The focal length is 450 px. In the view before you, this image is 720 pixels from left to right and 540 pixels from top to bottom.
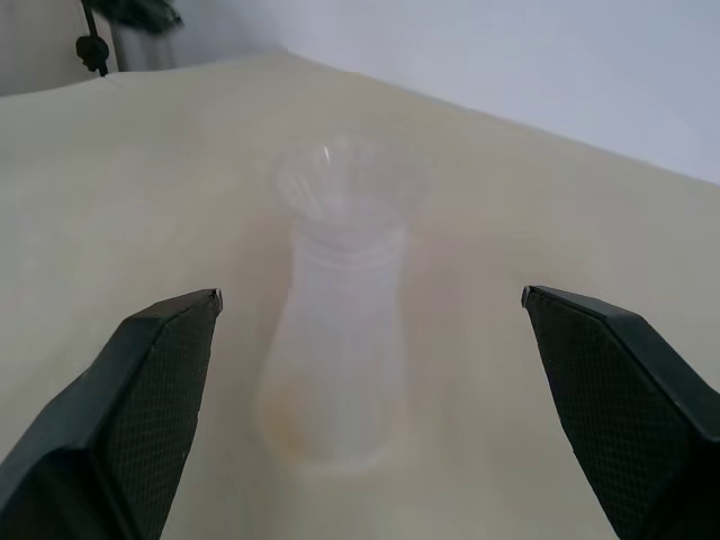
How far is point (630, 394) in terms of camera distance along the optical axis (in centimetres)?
6.5

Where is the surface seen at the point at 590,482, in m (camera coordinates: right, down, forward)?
(0.041, 0.037, 0.076)

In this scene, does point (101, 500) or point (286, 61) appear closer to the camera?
point (101, 500)

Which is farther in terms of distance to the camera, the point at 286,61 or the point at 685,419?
the point at 286,61

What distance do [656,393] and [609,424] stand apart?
1.2cm

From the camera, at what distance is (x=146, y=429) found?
65 millimetres

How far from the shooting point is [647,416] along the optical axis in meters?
0.06

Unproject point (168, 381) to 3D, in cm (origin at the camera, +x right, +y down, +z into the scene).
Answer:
(-3.0, 1.8, 7.2)

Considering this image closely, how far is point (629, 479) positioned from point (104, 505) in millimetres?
75

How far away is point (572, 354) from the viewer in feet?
0.27

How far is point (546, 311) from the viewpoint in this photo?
93mm

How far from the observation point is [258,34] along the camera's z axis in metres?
0.88

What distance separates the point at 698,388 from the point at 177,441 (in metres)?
0.08

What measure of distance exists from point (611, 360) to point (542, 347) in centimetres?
2.6

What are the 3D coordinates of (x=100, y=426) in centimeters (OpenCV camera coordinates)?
(-3.2, 2.0, 5.5)

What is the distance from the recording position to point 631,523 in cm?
6.5

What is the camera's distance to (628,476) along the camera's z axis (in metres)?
0.07

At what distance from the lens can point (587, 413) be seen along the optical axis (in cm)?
7.6

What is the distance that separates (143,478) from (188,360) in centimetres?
2.2

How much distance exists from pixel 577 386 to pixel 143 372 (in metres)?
0.07
